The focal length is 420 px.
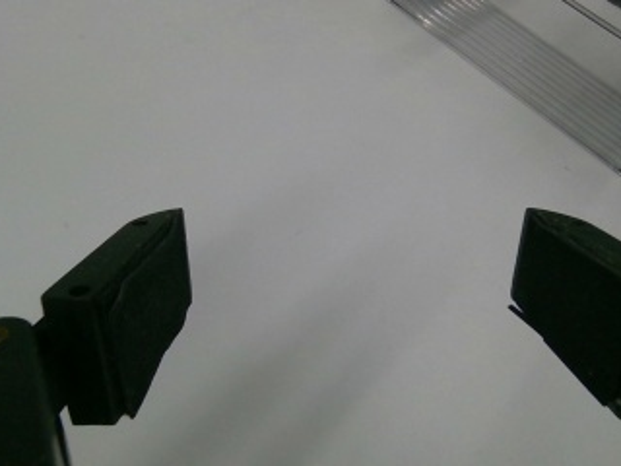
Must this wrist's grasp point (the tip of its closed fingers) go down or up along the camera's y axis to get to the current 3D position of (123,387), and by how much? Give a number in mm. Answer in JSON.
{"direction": "down", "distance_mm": 24}

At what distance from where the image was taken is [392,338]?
0.202 meters

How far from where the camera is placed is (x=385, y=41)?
32.5 centimetres

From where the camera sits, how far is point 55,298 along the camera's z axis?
0.216ft

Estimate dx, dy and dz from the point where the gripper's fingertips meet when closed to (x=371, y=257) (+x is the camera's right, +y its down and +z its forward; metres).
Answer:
(0.019, 0.011, 0.112)

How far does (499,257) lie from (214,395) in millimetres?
170

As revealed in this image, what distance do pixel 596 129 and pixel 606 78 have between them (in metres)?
0.075

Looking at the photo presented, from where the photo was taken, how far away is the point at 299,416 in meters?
0.177

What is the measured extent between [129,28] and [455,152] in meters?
0.230

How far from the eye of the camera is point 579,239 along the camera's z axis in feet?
0.274

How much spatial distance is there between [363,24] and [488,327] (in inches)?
9.80

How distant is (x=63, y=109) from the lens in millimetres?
236

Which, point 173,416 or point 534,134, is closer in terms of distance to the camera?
point 173,416

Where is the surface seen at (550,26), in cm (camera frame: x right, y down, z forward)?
(22.5, -19.4, 38.4)

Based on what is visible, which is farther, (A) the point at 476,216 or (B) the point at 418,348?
(A) the point at 476,216

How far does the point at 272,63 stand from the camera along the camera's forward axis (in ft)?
0.943

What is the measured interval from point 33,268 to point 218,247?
80 mm

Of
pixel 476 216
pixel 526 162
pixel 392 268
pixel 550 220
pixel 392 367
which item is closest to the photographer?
pixel 550 220

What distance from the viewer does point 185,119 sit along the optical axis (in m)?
0.248

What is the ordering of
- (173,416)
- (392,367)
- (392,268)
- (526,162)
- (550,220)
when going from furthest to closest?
1. (526,162)
2. (392,268)
3. (392,367)
4. (173,416)
5. (550,220)

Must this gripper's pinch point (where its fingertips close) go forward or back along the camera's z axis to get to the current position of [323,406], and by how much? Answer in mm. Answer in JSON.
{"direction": "forward", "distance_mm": 70}

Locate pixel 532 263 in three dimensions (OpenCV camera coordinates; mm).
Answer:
(51, 7, 94)

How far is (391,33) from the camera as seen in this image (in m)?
0.331

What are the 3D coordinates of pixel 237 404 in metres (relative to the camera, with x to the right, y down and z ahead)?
(-0.030, 0.071, 0.175)

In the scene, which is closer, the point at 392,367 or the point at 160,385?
the point at 160,385

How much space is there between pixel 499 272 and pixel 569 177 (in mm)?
108

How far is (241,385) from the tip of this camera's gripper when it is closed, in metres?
0.102
